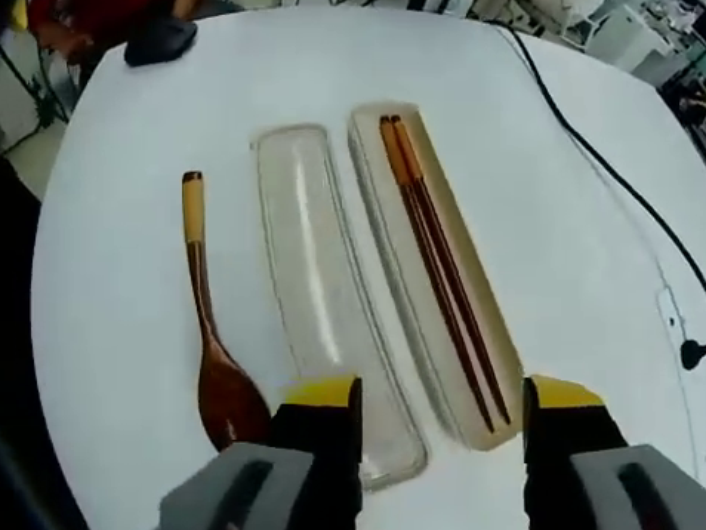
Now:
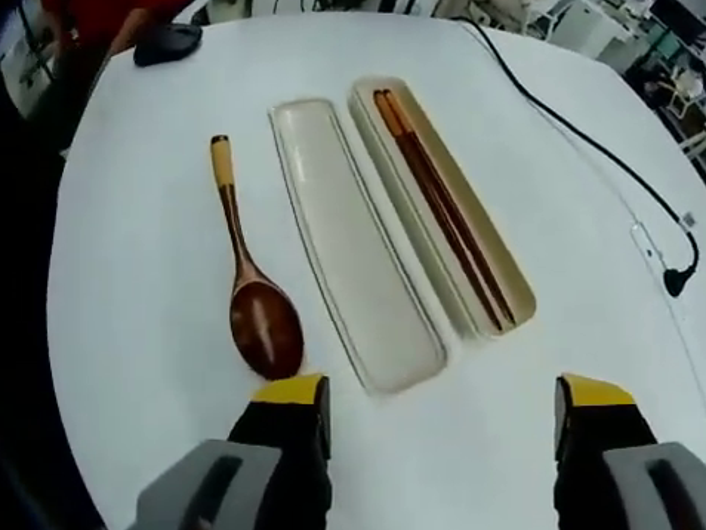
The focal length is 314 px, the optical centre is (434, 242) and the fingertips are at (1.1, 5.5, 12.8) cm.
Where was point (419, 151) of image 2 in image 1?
[425, 203]
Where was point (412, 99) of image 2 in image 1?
[423, 132]
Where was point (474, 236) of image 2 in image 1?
[476, 317]
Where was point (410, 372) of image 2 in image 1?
[387, 471]
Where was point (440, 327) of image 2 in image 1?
[421, 423]
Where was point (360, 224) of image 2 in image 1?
[343, 295]
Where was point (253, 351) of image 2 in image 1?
[219, 437]
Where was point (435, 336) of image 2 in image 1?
[415, 433]
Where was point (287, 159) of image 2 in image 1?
[269, 204]
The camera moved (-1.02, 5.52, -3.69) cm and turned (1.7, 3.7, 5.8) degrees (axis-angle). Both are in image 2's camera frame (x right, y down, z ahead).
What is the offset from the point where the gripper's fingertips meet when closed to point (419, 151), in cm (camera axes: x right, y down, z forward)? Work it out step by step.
Same point in image 1: (425, 203)
Lens distortion: small
Corrected for the turn = (425, 203) rotated by (-1.7, -3.7, -5.8) degrees = (401, 214)
Parallax in y = 214 - 151 = 63 px
Pixels from centre = 214 - 242 = -28 px
Depth = (focal length · move down - pixels from centre · move ahead) / parallax = (314 · 5.52 - (-28) · (-3.69)) / 63 = (1733.28 - 103.32) / 63 = 1629.96 / 63 = 25.9 cm
Right of the camera ≈ -1.3 cm
Down from the camera ≈ -7.7 cm
From the fingertips = (right, down, depth) - fingertips = (-1.3, -7.7, 25.9) - (1.1, 5.5, 12.8) = (-2.4, -13.2, 13.1) cm
Between the fingers? no
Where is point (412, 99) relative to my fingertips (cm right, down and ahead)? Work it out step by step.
Same point in image 1: (423, 132)
Lens distortion: too large to triangulate
Depth ≈ 25.6 cm
Right of the camera ≈ -2.0 cm
Down from the camera ≈ -12.6 cm
From the fingertips = (right, down, depth) - fingertips = (-2.0, -12.6, 25.6) - (1.1, 5.5, 12.8) = (-3.1, -18.1, 12.8) cm
Between the fingers? no
